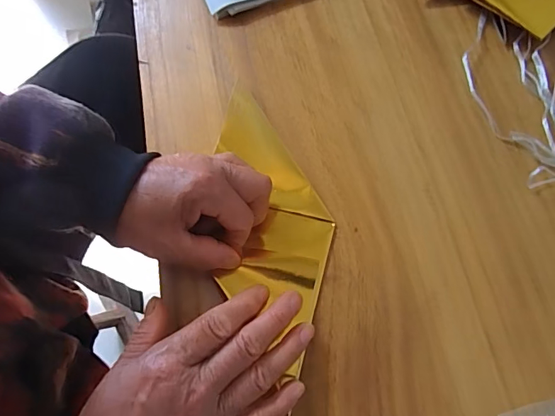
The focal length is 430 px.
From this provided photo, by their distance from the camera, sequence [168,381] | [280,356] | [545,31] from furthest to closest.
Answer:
[545,31], [280,356], [168,381]

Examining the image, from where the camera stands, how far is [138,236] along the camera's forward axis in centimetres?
28.1

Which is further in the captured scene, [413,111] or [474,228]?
[413,111]

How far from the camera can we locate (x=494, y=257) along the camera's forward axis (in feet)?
1.010

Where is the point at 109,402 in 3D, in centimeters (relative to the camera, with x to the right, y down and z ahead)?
(-9.0, 10.5, 24.9)

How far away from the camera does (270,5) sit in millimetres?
398

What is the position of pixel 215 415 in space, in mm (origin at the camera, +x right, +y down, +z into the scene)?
(-34, 118, 256)

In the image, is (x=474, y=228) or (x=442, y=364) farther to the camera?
(x=474, y=228)

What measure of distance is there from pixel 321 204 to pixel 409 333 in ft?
0.373

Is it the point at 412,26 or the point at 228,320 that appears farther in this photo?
the point at 412,26

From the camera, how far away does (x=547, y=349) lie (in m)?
0.281

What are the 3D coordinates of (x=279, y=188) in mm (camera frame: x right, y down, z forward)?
(3, -16, 339)

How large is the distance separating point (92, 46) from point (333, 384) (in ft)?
1.457

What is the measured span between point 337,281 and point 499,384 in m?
0.128

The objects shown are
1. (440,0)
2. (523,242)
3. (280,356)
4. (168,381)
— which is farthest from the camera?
(440,0)

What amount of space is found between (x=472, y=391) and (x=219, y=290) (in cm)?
18.6

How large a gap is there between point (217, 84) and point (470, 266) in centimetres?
26.0

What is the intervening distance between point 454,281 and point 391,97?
16.6cm

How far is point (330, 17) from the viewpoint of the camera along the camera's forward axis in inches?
15.37

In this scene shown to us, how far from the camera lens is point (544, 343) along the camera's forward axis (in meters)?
0.283

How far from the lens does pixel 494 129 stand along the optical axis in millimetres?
341

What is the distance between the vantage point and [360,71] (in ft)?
1.227

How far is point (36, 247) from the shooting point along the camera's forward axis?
0.408 metres
